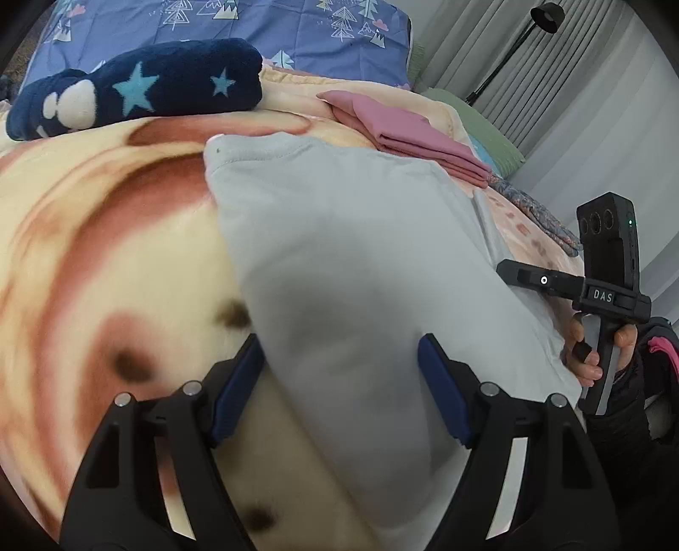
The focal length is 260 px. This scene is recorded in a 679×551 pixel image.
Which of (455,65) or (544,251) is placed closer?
(544,251)

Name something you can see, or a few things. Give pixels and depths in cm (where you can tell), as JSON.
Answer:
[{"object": "peach blanket", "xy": [106, 254]}, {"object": "grey cloth", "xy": [339, 254], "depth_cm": 13.0}]

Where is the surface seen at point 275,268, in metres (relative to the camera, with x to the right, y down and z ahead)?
(-0.029, 0.000, 0.113)

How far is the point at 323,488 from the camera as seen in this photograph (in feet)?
0.252

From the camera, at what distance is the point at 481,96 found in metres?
0.895

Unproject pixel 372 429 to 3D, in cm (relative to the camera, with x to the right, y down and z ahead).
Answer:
(1.3, 6.6, 9.1)

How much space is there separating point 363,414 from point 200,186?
154 millimetres

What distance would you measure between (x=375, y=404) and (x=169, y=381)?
0.085 meters

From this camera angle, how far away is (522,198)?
13.70 inches

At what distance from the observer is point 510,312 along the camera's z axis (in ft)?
0.494

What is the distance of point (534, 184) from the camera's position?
831 mm

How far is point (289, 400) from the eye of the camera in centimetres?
9.4

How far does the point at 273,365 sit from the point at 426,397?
6.9 centimetres

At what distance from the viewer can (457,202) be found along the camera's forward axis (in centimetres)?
20.6

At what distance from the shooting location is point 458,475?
0.084 m

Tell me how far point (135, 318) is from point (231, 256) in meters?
0.055

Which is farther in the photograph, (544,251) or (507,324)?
(544,251)

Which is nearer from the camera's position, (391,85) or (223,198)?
(223,198)
